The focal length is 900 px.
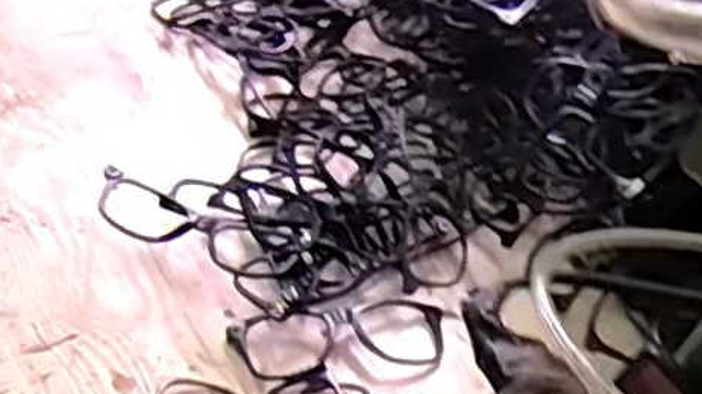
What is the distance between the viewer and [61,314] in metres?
0.555

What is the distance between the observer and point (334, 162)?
2.210 ft

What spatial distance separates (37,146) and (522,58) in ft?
1.228

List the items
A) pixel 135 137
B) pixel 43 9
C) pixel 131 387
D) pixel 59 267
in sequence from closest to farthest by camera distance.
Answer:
pixel 131 387 < pixel 59 267 < pixel 135 137 < pixel 43 9

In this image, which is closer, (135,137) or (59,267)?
(59,267)

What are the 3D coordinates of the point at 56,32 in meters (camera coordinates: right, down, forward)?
(-0.241, -0.134, 0.735)

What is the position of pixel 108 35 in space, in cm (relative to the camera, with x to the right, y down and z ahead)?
(-20.0, -13.2, 74.4)

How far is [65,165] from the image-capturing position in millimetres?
639

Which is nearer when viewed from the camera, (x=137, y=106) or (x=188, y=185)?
(x=188, y=185)

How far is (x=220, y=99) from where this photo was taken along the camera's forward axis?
0.725 metres

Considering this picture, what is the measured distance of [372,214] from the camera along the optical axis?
2.073ft

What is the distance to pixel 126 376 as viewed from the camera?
0.533 m

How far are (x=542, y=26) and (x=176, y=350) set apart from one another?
0.369m

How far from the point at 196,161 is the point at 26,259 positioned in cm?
15.2

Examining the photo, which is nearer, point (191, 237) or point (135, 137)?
point (191, 237)

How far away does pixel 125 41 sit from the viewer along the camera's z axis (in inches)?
29.34

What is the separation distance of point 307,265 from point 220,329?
74mm

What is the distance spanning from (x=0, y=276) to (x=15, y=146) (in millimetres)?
119

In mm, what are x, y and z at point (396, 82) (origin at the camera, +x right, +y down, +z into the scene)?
(35, -89, 724)

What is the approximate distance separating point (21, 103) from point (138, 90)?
9.0 cm

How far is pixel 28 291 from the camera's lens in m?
0.561

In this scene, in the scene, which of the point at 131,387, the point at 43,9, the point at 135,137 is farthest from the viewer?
the point at 43,9

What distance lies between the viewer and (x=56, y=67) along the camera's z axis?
713 millimetres
